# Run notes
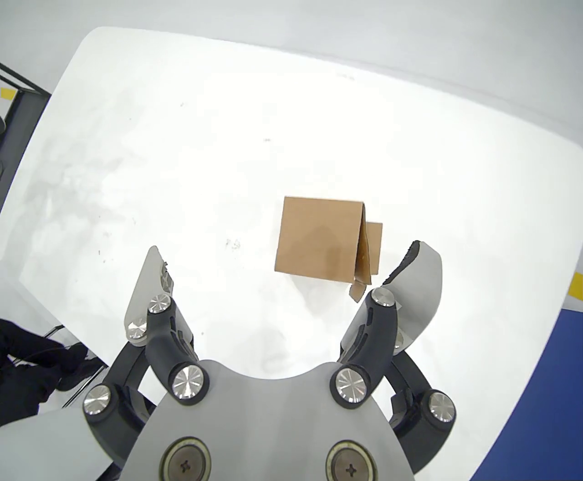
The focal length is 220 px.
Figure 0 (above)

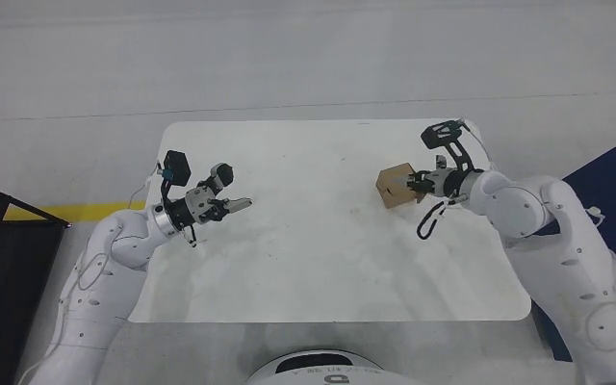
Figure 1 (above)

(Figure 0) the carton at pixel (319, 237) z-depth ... 21.7 centimetres.
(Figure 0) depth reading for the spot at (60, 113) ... 45.1 centimetres.
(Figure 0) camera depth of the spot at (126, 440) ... 5.5 centimetres.
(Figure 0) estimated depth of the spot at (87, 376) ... 84.2 centimetres.
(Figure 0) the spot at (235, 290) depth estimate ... 31.8 centimetres.
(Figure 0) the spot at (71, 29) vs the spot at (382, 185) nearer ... The spot at (382, 185).
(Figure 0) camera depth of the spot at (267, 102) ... 34.3 centimetres.
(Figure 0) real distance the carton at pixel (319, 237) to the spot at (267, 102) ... 25.2 centimetres.
